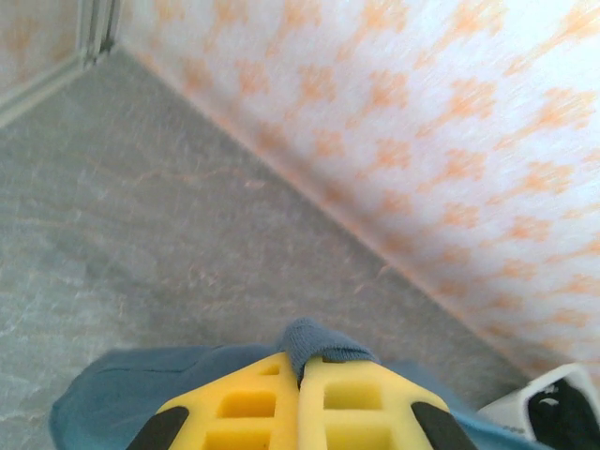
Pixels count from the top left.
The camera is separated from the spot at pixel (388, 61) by 423 mm.
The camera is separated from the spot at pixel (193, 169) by 524 mm.
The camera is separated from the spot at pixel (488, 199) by 507 mm.
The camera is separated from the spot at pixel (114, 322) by 403 mm.
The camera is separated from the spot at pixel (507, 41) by 364 mm.
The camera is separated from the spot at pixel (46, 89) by 457 mm.
